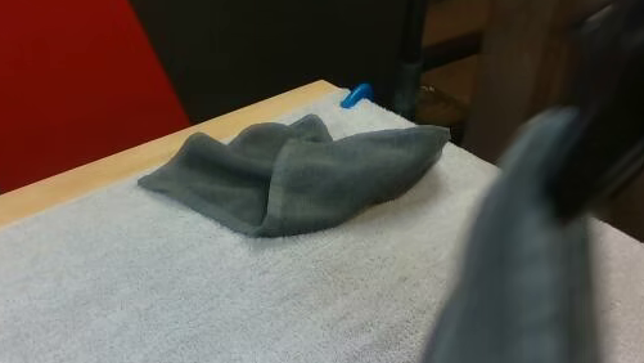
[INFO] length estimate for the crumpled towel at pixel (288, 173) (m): 0.25
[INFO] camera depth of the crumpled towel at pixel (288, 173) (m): 0.68
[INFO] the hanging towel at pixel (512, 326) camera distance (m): 0.30
